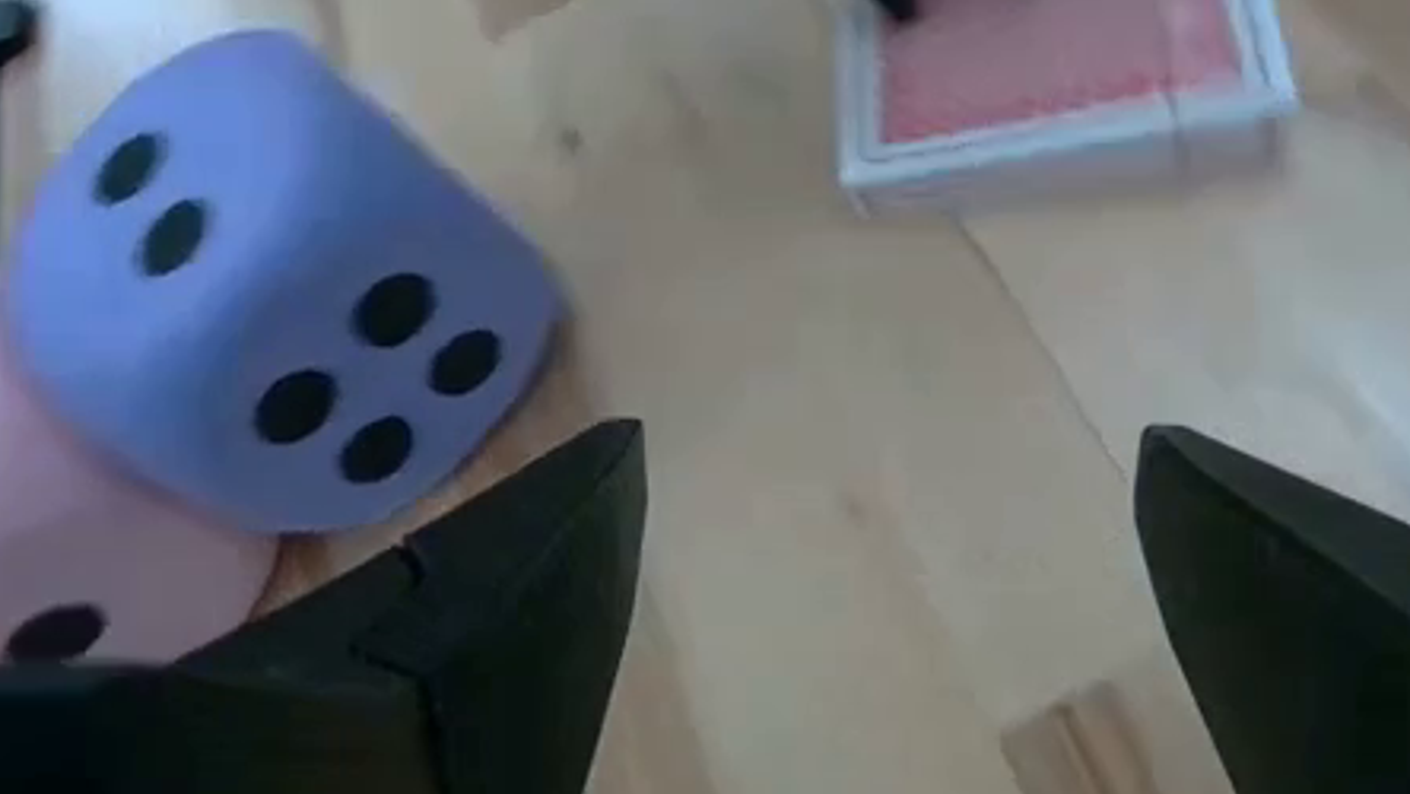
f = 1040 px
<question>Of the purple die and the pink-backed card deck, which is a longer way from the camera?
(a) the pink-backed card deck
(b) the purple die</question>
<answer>a</answer>
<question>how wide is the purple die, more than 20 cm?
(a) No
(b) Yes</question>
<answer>a</answer>
